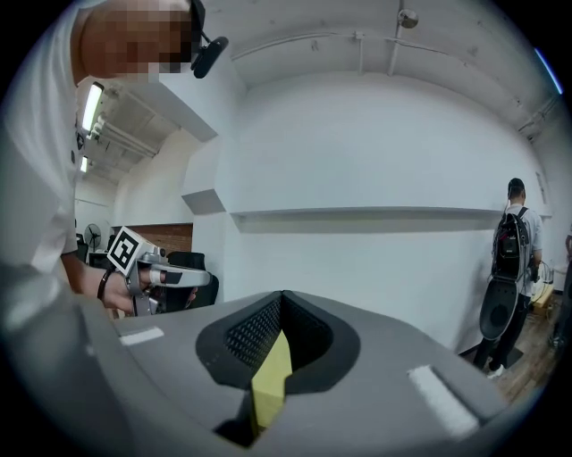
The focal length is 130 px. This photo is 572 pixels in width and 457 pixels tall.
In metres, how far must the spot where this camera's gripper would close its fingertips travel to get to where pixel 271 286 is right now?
0.975

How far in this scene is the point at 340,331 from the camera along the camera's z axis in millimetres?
56

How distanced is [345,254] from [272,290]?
0.606 m

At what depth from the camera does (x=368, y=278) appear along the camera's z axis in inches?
31.15

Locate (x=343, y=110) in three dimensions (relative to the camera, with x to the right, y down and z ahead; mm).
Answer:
(457, -929, 831)

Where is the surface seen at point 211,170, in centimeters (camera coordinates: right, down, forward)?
(-54.8, -40.1, 86.5)

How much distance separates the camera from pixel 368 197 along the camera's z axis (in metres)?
0.724

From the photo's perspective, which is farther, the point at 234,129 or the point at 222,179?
the point at 234,129

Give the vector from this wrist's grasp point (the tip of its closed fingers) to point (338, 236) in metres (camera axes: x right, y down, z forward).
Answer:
(0.363, 0.024, 0.783)

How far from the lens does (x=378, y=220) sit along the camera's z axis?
2.689ft

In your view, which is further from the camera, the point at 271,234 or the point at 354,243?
the point at 271,234

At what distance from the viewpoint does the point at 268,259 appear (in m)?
1.016

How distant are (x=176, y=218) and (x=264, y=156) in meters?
1.194

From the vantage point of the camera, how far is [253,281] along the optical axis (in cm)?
102.7

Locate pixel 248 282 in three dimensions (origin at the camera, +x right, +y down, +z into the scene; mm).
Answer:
(-311, 469, 1037)

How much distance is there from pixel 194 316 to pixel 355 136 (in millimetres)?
1138

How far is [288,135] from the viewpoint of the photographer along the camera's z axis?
0.929 m

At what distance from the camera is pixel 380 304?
735mm

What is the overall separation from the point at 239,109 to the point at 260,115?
33.2 centimetres

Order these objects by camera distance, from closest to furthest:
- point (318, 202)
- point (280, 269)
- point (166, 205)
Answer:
point (318, 202) → point (280, 269) → point (166, 205)

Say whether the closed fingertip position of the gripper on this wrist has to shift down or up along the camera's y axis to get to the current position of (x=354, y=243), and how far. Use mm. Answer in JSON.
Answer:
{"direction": "down", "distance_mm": 66}

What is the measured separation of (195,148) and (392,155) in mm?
1584

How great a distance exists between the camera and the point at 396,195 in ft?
2.215

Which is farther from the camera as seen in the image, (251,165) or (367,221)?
(251,165)

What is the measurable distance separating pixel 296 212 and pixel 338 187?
33.3 centimetres

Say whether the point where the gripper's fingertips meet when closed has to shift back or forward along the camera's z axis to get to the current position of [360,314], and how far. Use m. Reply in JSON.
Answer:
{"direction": "back", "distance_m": 0.041}

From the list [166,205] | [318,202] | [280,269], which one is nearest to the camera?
[318,202]
